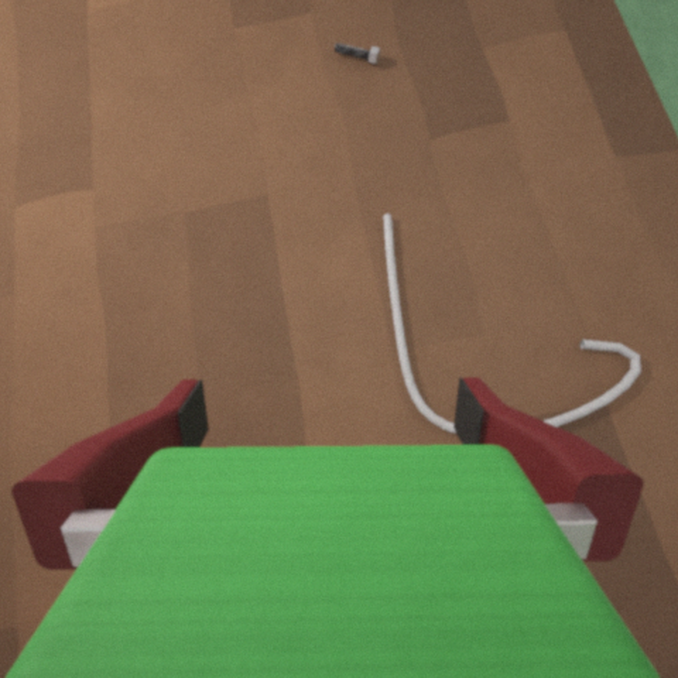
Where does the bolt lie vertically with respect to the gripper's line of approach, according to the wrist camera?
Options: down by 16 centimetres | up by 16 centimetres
up by 16 centimetres

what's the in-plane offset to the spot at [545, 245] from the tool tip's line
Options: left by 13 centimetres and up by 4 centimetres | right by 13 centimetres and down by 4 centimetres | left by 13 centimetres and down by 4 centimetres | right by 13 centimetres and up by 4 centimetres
right by 13 centimetres and up by 4 centimetres

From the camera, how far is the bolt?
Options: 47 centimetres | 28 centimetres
28 centimetres

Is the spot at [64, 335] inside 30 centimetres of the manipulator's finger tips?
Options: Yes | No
Yes

